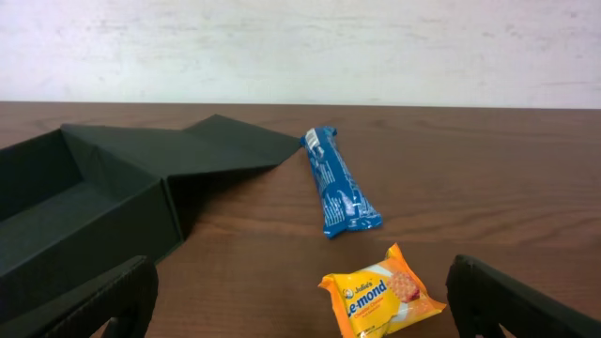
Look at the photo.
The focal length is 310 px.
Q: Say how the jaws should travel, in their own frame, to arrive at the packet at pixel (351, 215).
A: 5.2 centimeters right, then 9.5 centimeters down, then 18.1 centimeters forward
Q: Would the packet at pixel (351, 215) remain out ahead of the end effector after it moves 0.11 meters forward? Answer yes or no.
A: Yes
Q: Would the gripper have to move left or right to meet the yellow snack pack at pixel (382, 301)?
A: Right
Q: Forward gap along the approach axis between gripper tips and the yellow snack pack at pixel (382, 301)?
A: 9.6 centimeters
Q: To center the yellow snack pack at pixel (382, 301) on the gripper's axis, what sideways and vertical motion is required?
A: 6.4 centimeters right, then 11.8 centimeters down
